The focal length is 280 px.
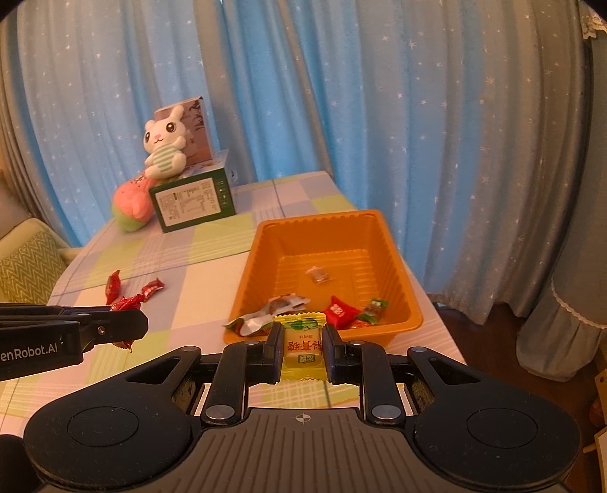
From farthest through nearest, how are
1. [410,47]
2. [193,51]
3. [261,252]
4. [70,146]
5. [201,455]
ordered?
[70,146], [193,51], [410,47], [261,252], [201,455]

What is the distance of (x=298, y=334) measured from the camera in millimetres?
138

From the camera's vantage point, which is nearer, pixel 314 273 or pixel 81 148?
pixel 314 273

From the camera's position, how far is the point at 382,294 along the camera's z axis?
39.6cm

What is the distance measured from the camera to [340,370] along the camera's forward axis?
93mm

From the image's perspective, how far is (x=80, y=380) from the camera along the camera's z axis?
32.2cm

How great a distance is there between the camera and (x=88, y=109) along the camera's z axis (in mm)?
825

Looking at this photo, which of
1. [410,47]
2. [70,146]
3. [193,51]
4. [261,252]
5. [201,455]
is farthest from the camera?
[70,146]

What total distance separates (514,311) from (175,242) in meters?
1.496

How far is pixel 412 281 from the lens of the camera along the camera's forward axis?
1.370 ft

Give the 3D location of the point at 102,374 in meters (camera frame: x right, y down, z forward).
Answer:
(-0.309, 0.173, 0.335)

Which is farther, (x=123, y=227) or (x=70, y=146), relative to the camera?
(x=70, y=146)

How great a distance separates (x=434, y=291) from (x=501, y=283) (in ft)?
1.115

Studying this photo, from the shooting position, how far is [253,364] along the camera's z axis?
89mm

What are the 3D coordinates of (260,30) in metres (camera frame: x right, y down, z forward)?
(-0.134, -0.752, 0.691)

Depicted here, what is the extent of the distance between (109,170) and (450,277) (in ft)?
5.285

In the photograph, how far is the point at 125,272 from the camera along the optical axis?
0.557 metres

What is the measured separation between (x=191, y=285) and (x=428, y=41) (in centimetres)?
95.0

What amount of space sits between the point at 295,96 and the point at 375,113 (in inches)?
10.27

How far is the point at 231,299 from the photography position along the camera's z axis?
0.448 metres

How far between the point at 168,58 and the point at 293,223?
810 millimetres

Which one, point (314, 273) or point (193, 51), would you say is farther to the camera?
point (193, 51)

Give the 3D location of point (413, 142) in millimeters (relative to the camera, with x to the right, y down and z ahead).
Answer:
(367, -398, 832)
